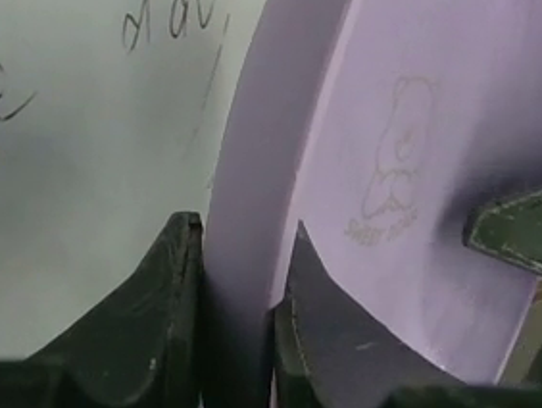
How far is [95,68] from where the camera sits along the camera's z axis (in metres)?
0.296

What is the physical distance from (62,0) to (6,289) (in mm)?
111

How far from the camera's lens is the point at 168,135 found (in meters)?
0.345

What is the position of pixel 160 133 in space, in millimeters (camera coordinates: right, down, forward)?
(-51, -32, 340)

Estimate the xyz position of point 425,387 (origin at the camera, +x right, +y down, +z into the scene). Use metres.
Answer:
(0.007, 0.008, 0.035)

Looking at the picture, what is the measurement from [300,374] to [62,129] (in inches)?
9.22

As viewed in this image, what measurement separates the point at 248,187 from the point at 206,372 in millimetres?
30

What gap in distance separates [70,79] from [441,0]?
0.514ft

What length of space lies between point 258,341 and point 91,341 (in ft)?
0.086

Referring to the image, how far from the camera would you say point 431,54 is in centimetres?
19.3

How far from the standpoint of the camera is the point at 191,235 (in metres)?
0.129

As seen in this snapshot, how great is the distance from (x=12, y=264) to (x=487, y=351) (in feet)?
0.568

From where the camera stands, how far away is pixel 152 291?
10.3 centimetres

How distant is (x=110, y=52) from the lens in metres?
0.302

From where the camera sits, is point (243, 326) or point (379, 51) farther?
point (379, 51)

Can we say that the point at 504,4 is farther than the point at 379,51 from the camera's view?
Yes

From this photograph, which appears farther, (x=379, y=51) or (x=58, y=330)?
(x=58, y=330)

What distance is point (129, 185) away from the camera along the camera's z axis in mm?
330

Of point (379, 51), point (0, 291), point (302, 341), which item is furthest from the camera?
point (0, 291)

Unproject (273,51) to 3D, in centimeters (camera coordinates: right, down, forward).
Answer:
(0.0, -2.1, 10.2)

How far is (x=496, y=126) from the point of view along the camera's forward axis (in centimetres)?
24.0

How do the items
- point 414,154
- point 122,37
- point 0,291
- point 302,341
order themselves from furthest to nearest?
1. point 122,37
2. point 0,291
3. point 414,154
4. point 302,341

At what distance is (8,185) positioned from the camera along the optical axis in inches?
10.73
